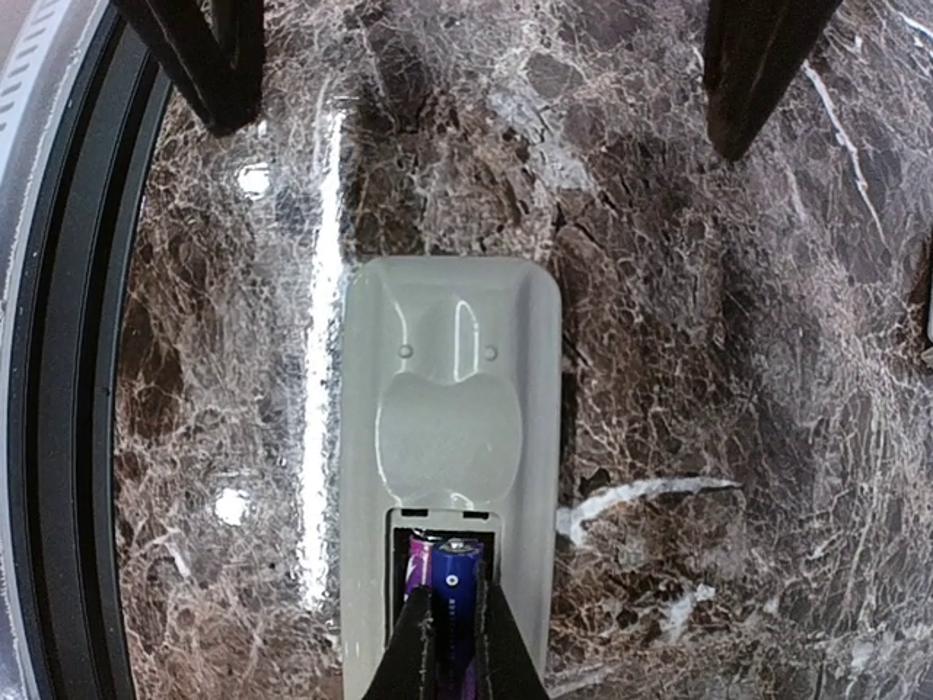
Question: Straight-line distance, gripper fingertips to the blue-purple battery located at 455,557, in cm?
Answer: 1.3 centimeters.

